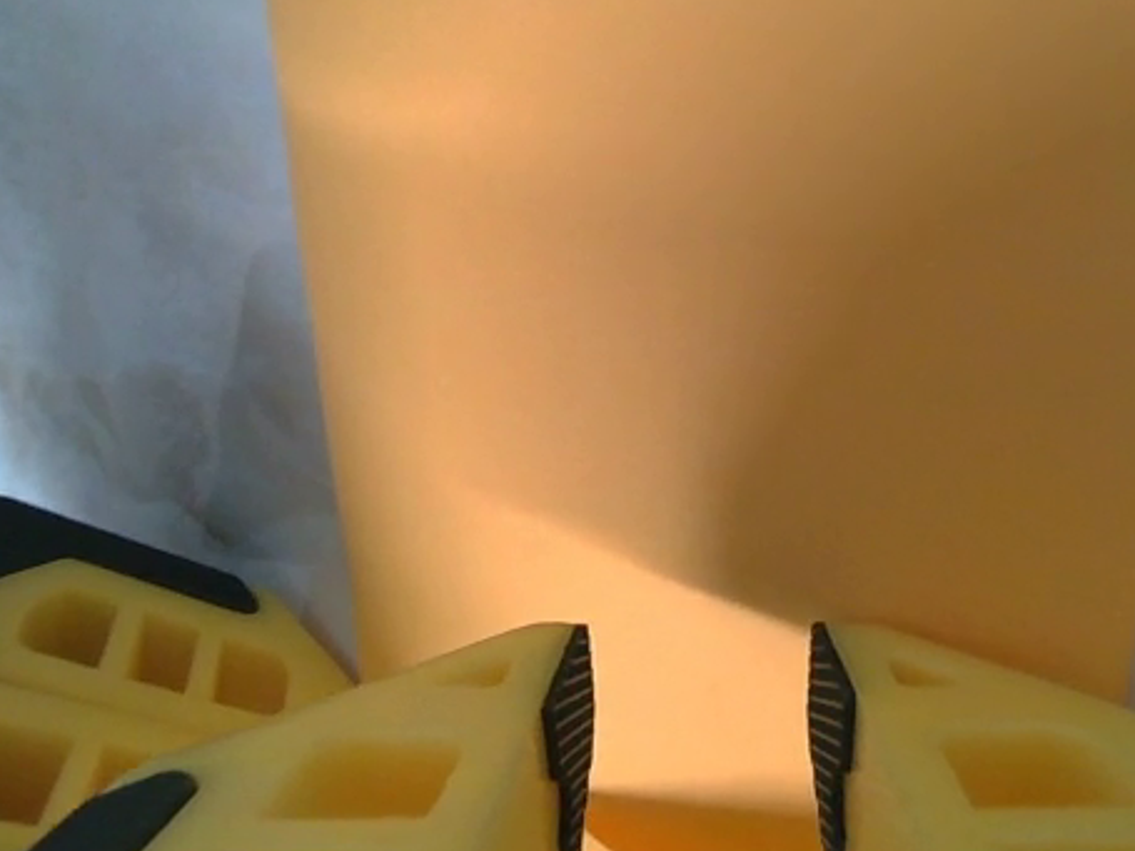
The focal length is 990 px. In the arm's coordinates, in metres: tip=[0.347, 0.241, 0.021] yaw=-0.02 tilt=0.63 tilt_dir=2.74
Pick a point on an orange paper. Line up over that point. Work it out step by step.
Orange paper: pixel (749, 263)
Spot straight below the gripper: (763, 617)
Offset right in the image ≈ -0.001 m
Offset up in the image ≈ 0.037 m
Image right, in the arm's axes = (cos(yaw), sin(yaw)) = (cos(-0.02), sin(-0.02)) = (1.000, -0.020)
Image up, in the arm's axes = (-sin(yaw), cos(yaw)) = (0.020, 1.000)
Move = offset right × image right + offset up × image up = -0.001 × (1.000, -0.020) + 0.037 × (0.020, 1.000) = (0.000, 0.037) m
Target = tip + move = (0.347, 0.241) + (0.000, 0.037) = (0.347, 0.278) m
Distance to move = √(0.000² + 0.037²) = 0.037 m
Lined up before the move (within 0.02 m)? 0.037 ≥ 0.02, so no
